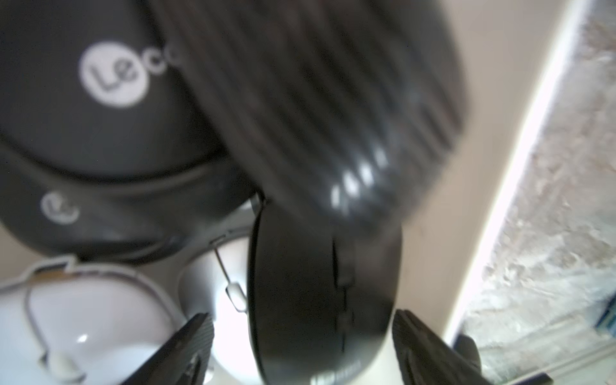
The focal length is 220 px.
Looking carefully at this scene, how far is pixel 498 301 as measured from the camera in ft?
0.690

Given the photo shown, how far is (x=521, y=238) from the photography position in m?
0.182

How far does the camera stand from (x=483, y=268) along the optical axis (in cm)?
18.4

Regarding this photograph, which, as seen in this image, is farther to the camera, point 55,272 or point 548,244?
point 548,244

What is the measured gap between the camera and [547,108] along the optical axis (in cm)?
13.8

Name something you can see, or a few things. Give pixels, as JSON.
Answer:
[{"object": "black mouse", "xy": [316, 283]}]

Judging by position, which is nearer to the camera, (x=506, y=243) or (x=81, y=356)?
(x=81, y=356)

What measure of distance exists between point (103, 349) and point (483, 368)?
1.220 feet

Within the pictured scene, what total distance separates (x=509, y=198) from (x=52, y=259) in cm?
25.0

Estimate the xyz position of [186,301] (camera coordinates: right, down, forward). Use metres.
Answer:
(-0.053, 0.045, 0.100)

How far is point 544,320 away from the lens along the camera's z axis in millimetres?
253

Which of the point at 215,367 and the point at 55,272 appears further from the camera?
the point at 215,367

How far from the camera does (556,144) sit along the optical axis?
15.2 cm

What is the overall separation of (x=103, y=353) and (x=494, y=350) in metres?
0.360

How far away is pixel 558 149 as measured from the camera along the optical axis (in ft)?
0.506

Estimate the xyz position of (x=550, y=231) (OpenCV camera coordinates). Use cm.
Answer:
(21.9, 2.9, 19.0)

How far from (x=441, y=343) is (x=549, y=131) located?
167mm

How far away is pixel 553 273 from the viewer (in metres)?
0.217
